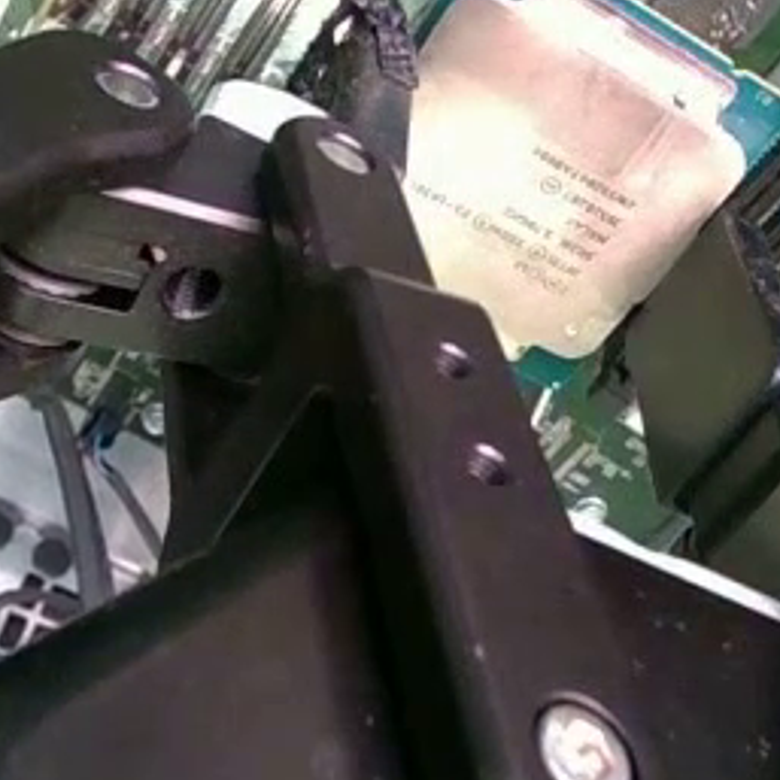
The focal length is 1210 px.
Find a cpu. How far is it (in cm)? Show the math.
Position in the image: (614, 165)
Endpoints: (421, 74), (685, 246)
Size in pixels = √((685 - 421)² + (246 - 74)²) = 315 px
Physical size ≈ 4.2 cm
Distance = focal length × physical size / size in pixels = 1210 × 4.2 / 315 = 16.1 cm
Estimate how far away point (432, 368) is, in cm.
8.6
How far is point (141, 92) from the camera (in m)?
0.11
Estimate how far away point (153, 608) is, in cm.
6.8
